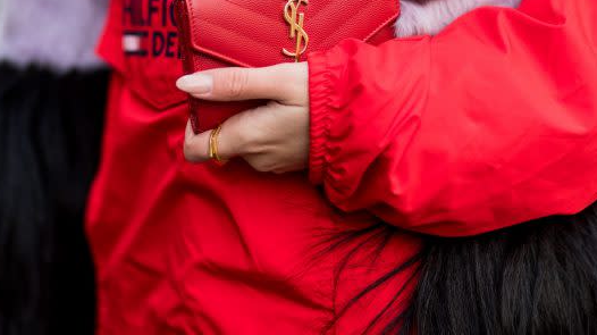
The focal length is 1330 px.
What's the as-the-crow-flies distance from the red clutch bag @ (282, 19) to the elastic sleeve cuff @ (320, 111) (cm)? Roughly is fine. Reply in plain English.
Around 7 cm.
Length of the straight line joining the spot at (173, 214) and the gold ysl logo @ (295, 22) (cm)? Roughly is fine. Reply in plain English.
About 18 cm apart.
How far from the camera would you say the gold ysl logo @ (295, 22) is (cm)? Roughly is fine. Reply in plain English.
81 cm.
depth from camera for the elastic sleeve cuff @ (320, 111)
Use cm. Roughly is fine. Reply in plain English.
It's 78 cm away.
How far would I have to move to get from the spot at (9, 220) to the spot at (566, 59) in a straight line (cm)? Roughly is fine. Reply in plain English.
About 47 cm, straight-line.
the depth at the red clutch bag @ (282, 19) (cm)? Roughly is fine. Reply in plain English.
81 cm.
